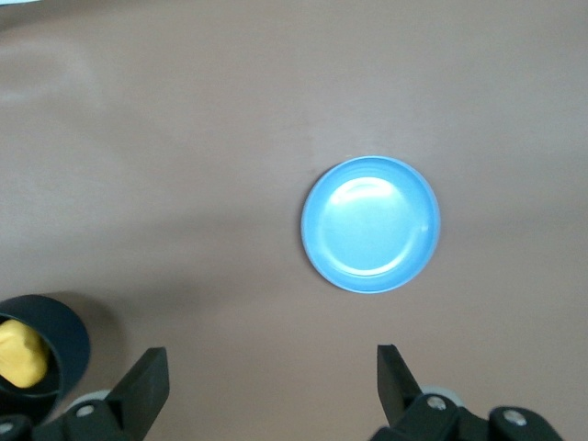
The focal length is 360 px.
Query: How wide must the gripper open to fit around the plate at pixel column 370, row 222, in centimeters? Just the number.
Result: 20.1
Query: I'd like to know the distance between the yellow potato at pixel column 23, row 348 and the plate at pixel column 370, row 222. [centimeters] Just the number.
Result: 49.6
